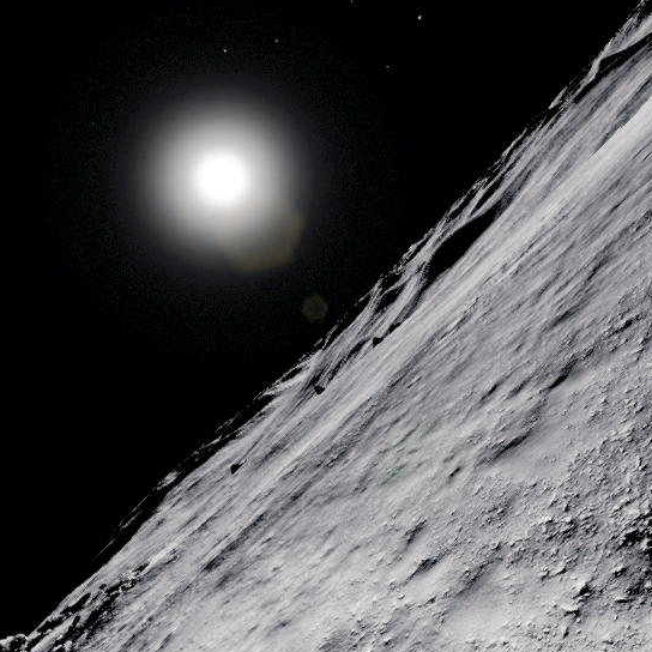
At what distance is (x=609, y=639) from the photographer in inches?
117

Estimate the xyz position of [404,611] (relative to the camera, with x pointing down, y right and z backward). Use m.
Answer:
(4.02, 1.11, -5.14)

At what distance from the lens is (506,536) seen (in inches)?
193

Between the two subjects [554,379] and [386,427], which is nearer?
[554,379]

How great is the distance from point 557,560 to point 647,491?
1.19 meters

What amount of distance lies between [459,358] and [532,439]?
7200 millimetres

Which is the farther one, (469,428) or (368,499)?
(368,499)

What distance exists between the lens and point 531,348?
8956mm

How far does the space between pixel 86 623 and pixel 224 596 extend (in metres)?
30.2

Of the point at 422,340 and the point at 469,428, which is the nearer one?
the point at 469,428

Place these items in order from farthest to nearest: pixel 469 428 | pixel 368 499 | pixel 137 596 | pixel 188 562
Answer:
pixel 137 596
pixel 188 562
pixel 368 499
pixel 469 428

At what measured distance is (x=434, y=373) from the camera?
14462 mm

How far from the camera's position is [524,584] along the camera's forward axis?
4079mm

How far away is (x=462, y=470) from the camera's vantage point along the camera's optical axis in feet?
23.5

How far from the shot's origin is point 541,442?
586cm

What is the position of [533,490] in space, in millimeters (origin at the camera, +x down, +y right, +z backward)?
(2325, 2922, -5161)

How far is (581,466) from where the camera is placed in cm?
480

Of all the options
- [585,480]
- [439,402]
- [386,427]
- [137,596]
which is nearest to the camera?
[585,480]

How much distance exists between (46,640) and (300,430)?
28797 millimetres

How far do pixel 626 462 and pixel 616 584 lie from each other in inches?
59.6

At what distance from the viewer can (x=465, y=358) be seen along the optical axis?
1261cm

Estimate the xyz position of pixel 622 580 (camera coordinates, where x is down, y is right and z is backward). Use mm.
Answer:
(2353, 2735, -3322)

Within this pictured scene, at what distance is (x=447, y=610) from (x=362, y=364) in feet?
111
